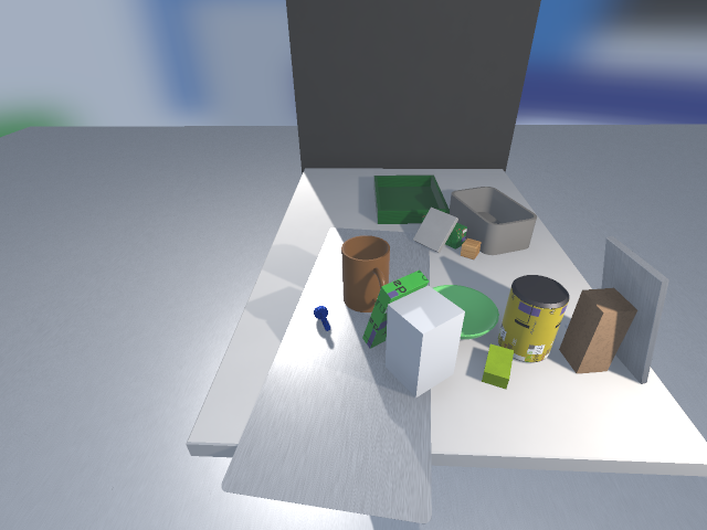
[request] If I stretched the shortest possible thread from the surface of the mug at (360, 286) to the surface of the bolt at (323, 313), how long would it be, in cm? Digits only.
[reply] 3.9
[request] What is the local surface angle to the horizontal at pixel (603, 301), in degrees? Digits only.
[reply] 1
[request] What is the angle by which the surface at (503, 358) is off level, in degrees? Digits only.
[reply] 0
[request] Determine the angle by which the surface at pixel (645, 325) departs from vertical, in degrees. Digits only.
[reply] 16
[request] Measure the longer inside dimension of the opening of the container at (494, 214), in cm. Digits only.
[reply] 17.0
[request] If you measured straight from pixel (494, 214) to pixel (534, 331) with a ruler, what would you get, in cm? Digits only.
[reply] 46.5
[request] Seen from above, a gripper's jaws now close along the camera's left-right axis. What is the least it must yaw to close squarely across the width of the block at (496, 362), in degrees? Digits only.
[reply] 25
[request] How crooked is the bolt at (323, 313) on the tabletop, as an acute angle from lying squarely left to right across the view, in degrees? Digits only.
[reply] 71
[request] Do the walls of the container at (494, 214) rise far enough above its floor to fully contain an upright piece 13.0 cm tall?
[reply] no
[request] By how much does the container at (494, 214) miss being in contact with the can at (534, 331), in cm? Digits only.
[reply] 22.2
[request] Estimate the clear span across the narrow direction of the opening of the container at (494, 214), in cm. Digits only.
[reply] 10.3
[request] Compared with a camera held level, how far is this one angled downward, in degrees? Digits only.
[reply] 34
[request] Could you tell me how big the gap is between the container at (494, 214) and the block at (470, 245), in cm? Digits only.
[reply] 0.8
